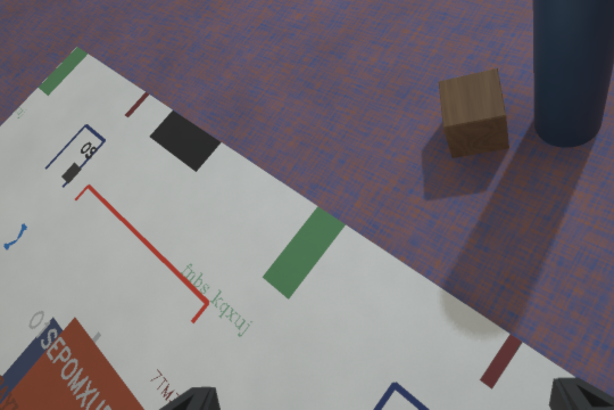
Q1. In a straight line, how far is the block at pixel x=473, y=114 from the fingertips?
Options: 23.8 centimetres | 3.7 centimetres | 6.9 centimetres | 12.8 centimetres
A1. 12.8 centimetres

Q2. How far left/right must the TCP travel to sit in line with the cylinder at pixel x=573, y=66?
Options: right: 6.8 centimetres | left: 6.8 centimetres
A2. right: 6.8 centimetres

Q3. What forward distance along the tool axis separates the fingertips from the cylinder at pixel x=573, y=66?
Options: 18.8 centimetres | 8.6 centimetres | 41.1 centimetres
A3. 8.6 centimetres

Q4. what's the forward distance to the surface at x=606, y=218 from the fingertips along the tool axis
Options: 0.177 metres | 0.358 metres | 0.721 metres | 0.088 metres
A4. 0.088 metres

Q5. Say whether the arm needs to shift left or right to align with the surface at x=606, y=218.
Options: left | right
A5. right

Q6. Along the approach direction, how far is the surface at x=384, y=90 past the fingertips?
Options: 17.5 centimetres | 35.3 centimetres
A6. 17.5 centimetres

